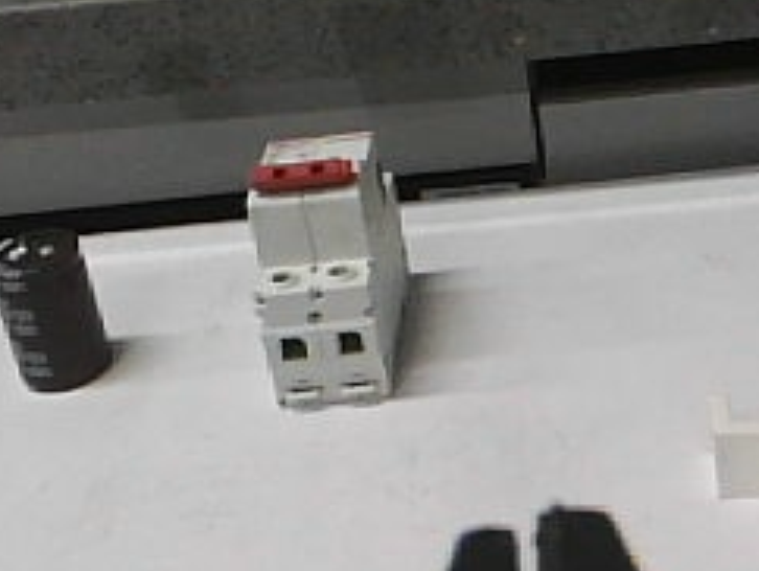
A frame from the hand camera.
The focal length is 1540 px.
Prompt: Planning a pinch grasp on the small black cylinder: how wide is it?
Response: 2.9 cm

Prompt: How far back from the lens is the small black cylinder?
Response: 49.0 cm

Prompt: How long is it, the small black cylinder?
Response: 5.3 cm

